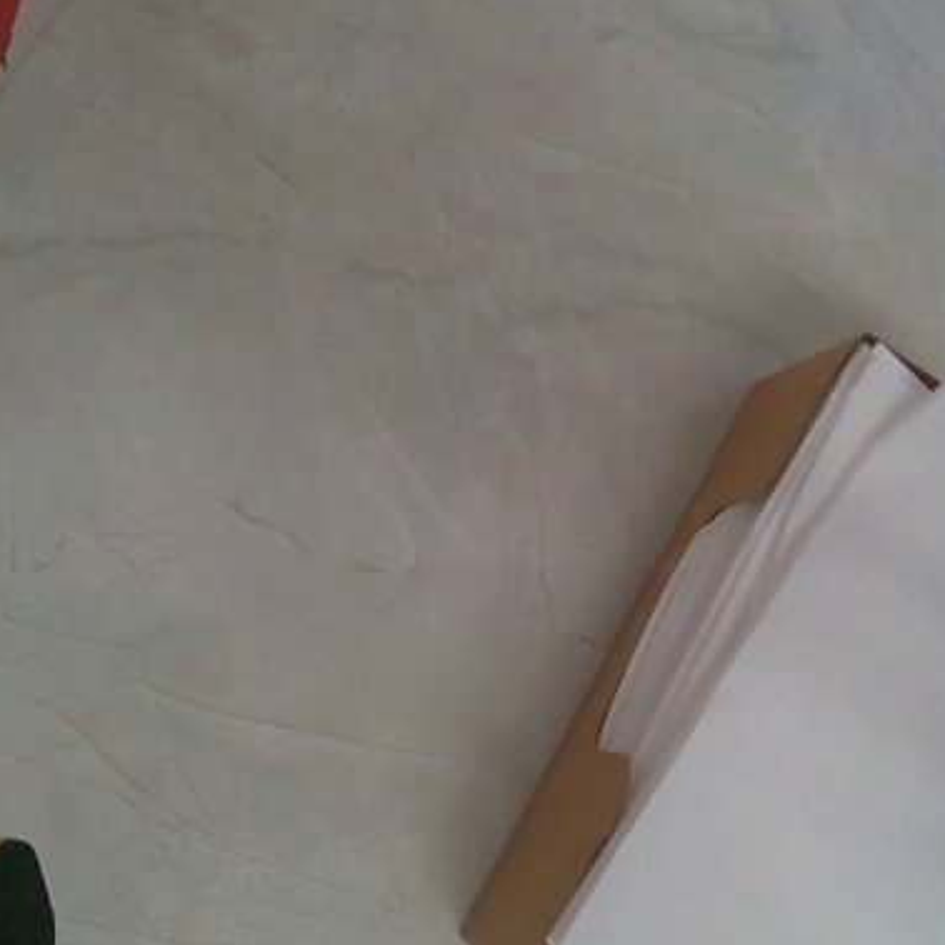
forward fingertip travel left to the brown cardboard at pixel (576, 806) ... 5.4 in
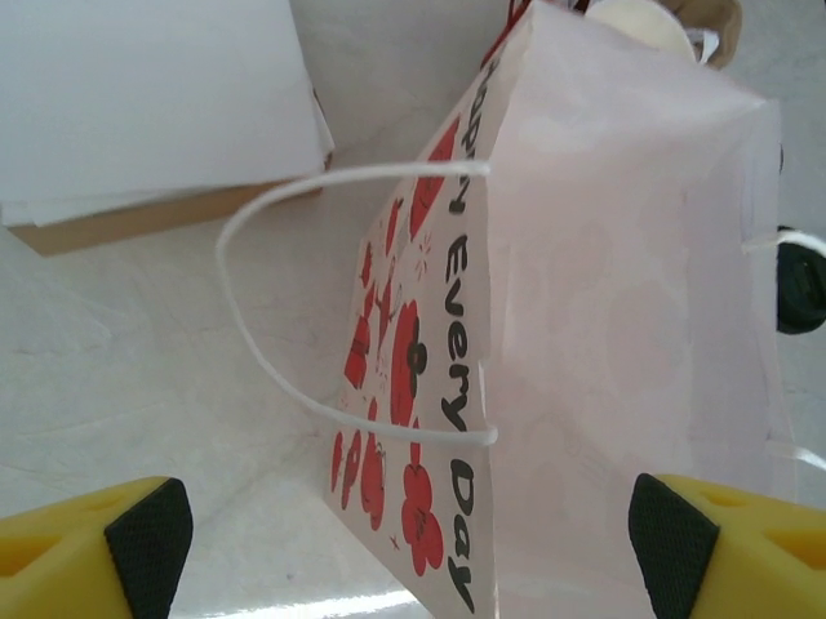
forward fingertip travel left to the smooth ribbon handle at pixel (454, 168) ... 3.9 in
